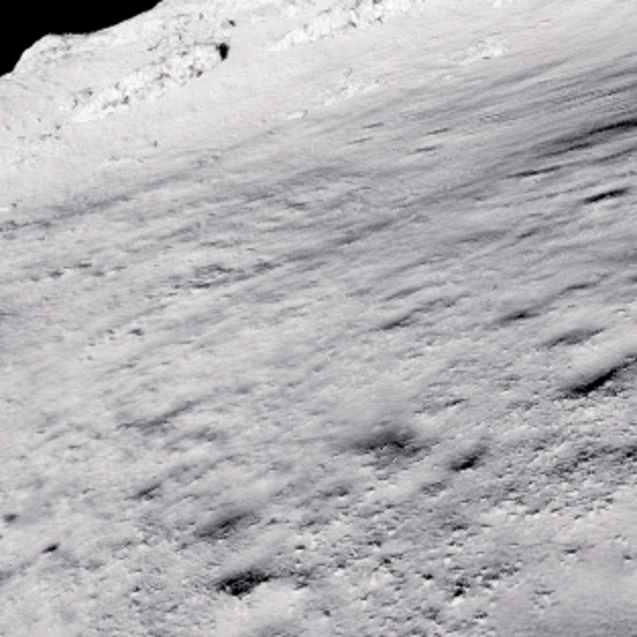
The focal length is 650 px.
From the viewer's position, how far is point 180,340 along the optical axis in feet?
46.8

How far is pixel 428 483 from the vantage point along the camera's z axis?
19.3ft

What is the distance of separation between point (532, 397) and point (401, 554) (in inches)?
83.0

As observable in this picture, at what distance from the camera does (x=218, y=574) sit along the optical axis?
6.31m

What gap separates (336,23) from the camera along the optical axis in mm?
49081

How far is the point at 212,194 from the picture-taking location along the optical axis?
96.4 ft

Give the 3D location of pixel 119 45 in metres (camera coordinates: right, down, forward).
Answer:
(-18.29, -25.40, 64.67)

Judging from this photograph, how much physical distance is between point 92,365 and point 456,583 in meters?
12.7

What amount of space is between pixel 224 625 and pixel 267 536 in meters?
1.05

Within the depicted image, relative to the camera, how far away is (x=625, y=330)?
254 inches

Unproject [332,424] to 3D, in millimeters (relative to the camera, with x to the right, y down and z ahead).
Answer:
(203, 1305, 7915)

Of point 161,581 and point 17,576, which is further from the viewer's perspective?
point 17,576

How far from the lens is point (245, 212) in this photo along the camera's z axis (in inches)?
922

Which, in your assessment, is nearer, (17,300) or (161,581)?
(161,581)

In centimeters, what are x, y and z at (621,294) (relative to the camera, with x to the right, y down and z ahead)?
(352, -28, 721)

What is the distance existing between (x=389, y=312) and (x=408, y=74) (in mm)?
32830

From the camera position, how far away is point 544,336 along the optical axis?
7191 millimetres

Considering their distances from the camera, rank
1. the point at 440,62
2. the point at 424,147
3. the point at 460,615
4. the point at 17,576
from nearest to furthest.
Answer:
the point at 460,615
the point at 17,576
the point at 424,147
the point at 440,62

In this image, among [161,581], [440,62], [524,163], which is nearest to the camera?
[161,581]

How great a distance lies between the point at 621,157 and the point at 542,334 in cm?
695

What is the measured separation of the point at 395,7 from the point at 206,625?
49.3 m

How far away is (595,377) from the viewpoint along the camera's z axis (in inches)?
236
